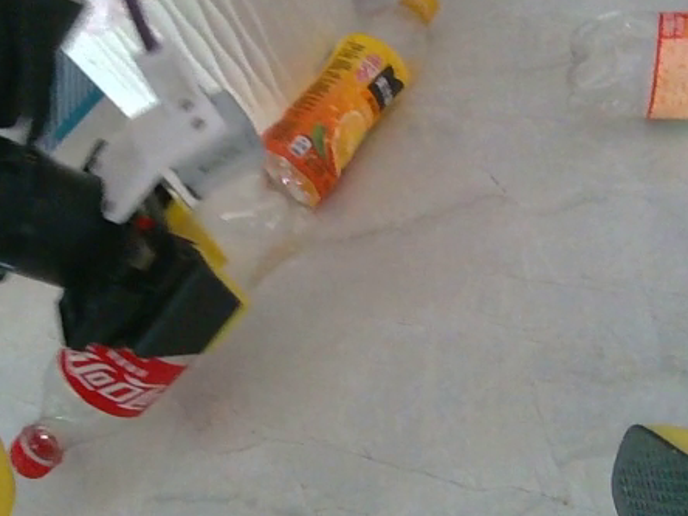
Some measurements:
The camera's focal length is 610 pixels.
What depth does the camera see pixel 366,104 at?
a. 140 cm
b. 44 cm
c. 78 cm
-> b
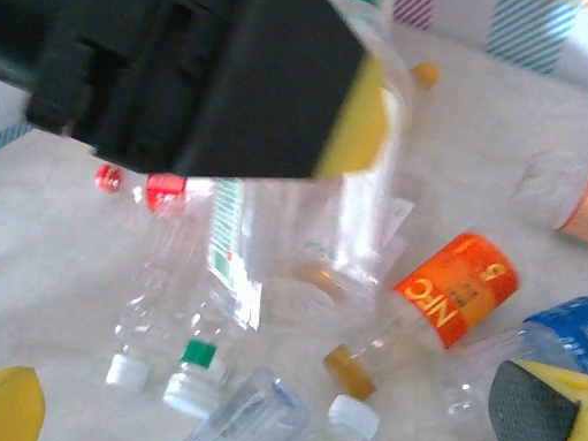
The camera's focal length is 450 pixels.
What depth does the camera see pixel 396,392 at?
a. 35 cm
b. 66 cm
-> a
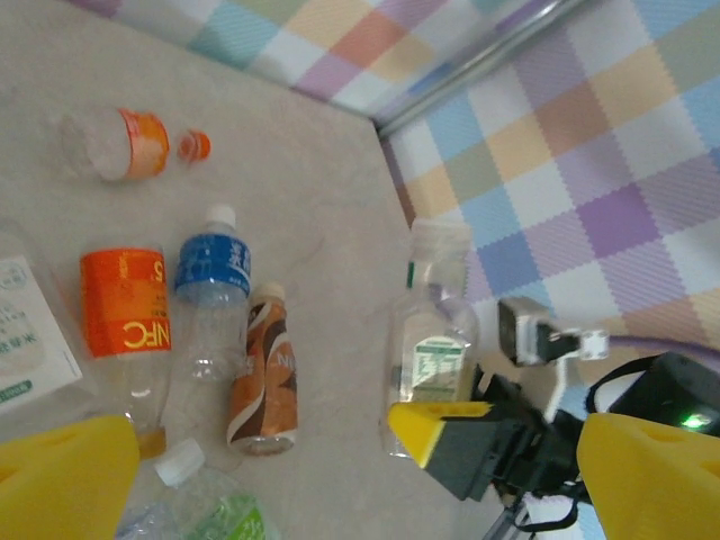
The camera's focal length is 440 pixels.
What depth does the camera see pixel 17,495 at?
a. 6 cm
b. 11 cm
-> a
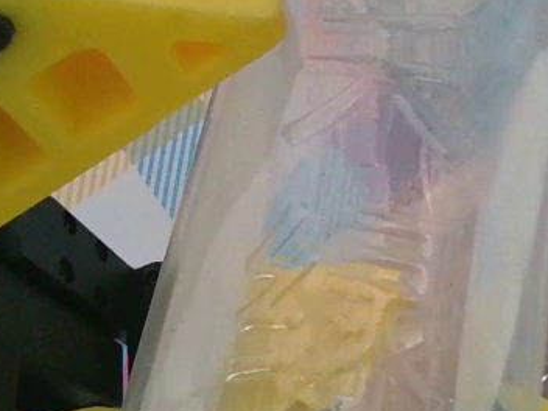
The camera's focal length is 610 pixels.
What depth does the camera see pixel 458,266 at?
a. 15 cm
b. 3 cm
c. 7 cm
-> c
